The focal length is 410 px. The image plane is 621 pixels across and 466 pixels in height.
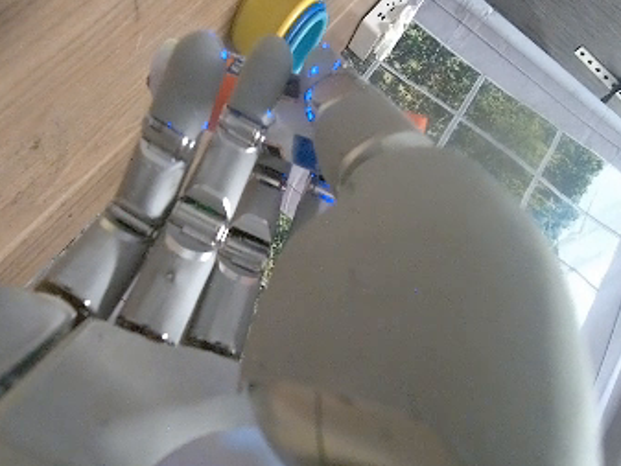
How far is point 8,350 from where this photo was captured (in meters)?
0.058

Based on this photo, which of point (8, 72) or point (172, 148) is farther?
point (8, 72)

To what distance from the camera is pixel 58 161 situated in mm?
272

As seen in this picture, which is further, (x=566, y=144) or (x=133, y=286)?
(x=566, y=144)

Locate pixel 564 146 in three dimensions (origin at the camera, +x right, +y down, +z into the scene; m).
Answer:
(0.550, -0.173, 0.978)

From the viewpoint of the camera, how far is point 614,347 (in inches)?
33.38

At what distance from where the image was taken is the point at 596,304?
0.868 meters

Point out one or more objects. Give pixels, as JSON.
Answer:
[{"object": "glue stick", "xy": [303, 163]}]

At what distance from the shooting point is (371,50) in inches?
35.17

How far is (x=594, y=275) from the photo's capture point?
0.890 meters

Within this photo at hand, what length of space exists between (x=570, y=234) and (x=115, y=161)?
0.896 meters

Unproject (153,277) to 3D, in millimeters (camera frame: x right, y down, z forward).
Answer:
(-39, 10, 98)

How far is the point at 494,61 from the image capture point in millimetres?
992

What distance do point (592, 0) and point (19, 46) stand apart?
2305 millimetres

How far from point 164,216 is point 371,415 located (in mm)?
76

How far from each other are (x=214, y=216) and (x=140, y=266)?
0.023 meters

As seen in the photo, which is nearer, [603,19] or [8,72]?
[8,72]

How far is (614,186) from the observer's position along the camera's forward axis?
0.976 meters
